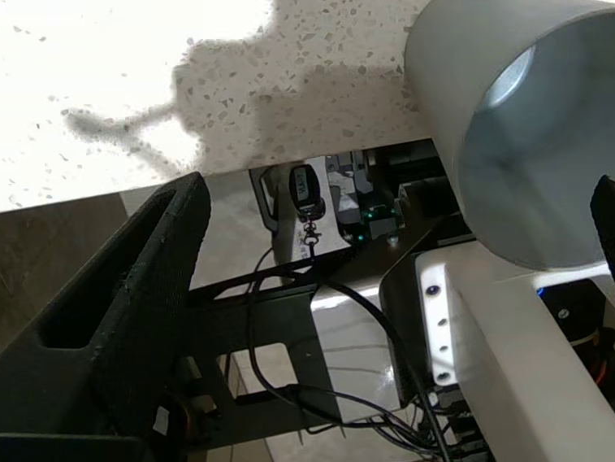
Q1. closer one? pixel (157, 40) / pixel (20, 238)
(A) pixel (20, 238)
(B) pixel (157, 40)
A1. (B)

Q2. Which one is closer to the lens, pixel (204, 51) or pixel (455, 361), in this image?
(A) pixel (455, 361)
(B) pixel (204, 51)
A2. (B)

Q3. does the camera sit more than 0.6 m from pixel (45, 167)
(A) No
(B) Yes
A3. (A)

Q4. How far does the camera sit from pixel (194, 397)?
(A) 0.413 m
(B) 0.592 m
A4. (A)

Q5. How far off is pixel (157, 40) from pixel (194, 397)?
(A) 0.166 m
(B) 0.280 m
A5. (B)

